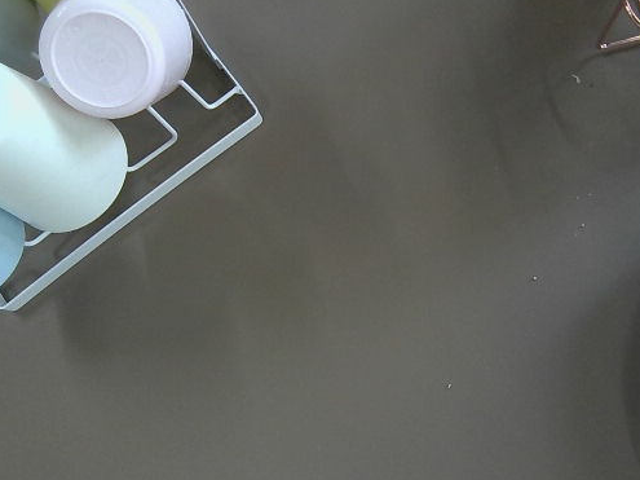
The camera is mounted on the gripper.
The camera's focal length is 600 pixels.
How far is it from the point at column 607, row 334 over to the point at column 140, row 119? Use cm. Just the number.
36.0

How far is it from the point at column 82, row 220 over to the point at column 225, row 57? Use cm. Just the number.
17.9

How far is it from the point at column 433, row 250 over to the point at column 195, row 463? Use cm. Just the number.
21.3

